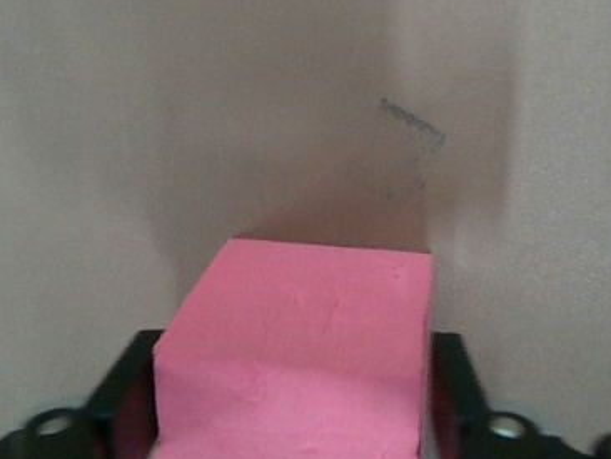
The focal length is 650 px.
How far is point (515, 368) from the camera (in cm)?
18.6
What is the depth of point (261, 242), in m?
0.183
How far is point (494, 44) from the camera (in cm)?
16.5
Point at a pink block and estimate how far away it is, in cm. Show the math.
Position in the image: (291, 359)
Endpoints: (156, 387), (423, 387)
Size in pixels = 423 - 156 = 267 px
Physical size ≈ 5.4 cm
Distance from the camera = focal length * physical size / size in pixels = 650 * 5.4 / 267 = 13.1 cm
